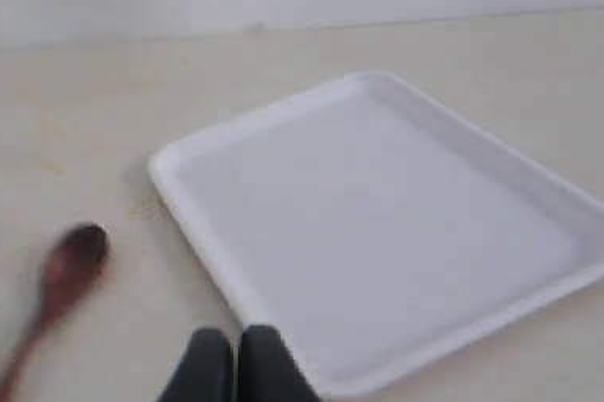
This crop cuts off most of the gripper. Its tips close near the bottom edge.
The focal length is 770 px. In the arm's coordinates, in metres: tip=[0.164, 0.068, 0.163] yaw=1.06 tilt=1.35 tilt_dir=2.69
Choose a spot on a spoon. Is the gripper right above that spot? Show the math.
Spoon: pixel (76, 262)
Where the gripper would land: below the image
Offset right in the image ≈ -0.137 m
Offset up in the image ≈ 0.271 m
Image right, in the arm's axes = (cos(yaw), sin(yaw)) = (cos(1.06), sin(1.06)) = (0.489, 0.872)
Image up, in the arm's axes = (-sin(yaw), cos(yaw)) = (-0.872, 0.489)
Move = offset right · image right + offset up · image up = -0.137 · (0.489, 0.872) + 0.271 · (-0.872, 0.489) = (-0.303, 0.013) m
Goal = tip + move = (0.164, 0.068) + (-0.303, 0.013) = (-0.139, 0.081) m
Length of the move = √((-0.303)² + 0.013²) = 0.303 m
Lined up (within 0.02 m)? 0.303 ≥ 0.02, so no
